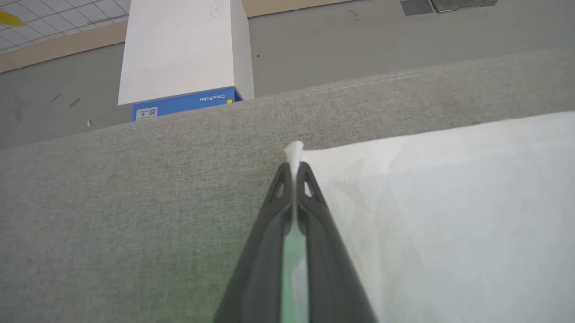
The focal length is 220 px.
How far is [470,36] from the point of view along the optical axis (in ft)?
1.601

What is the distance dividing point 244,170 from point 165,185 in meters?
0.043

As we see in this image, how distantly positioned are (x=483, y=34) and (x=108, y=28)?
2.929 feet

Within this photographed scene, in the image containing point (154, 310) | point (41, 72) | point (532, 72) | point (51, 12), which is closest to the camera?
point (154, 310)

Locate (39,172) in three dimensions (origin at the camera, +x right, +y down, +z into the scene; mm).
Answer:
(-159, 12, 136)

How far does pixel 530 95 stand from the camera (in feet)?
0.397

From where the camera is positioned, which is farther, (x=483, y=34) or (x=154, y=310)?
(x=483, y=34)

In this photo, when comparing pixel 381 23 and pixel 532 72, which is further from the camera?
pixel 381 23

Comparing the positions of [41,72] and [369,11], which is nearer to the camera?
[369,11]

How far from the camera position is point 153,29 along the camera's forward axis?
0.412 metres

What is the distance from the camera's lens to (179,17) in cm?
41.3

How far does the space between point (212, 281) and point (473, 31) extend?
2.280 feet

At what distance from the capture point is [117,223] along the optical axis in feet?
0.373

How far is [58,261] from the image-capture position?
4.38 inches

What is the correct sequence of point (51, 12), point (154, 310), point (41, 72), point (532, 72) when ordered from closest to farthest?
1. point (154, 310)
2. point (532, 72)
3. point (51, 12)
4. point (41, 72)

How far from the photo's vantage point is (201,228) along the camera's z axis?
0.108 meters

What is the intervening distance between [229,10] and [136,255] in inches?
16.96

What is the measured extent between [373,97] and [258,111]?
70 mm

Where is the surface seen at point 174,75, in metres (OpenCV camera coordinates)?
(-0.192, -0.136, 0.381)

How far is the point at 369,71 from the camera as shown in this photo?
49.7cm

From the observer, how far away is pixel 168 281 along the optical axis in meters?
0.102

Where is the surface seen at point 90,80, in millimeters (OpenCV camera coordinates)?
(-521, -194, 575)

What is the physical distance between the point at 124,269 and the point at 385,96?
0.169m
